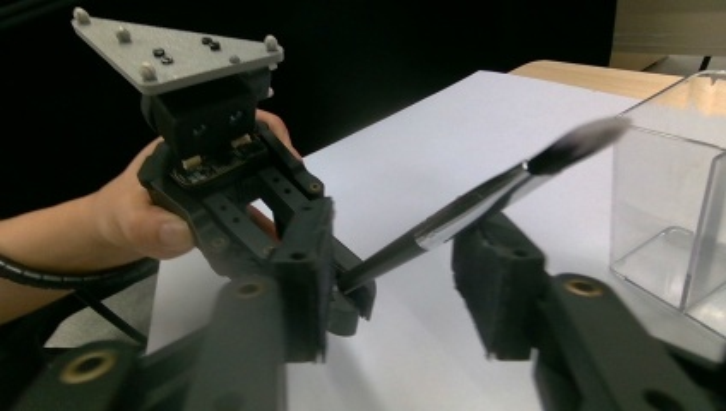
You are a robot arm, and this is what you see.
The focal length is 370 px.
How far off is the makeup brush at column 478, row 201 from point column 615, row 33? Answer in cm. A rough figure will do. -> roughly 173 cm
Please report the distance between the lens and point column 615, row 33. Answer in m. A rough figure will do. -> roughly 1.39 m
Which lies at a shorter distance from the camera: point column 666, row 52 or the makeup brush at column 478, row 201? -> the makeup brush at column 478, row 201
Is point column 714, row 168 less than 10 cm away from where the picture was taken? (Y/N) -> N
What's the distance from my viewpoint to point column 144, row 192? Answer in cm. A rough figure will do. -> roughly 19 cm
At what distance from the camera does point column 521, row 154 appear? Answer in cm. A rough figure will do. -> roughly 35 cm
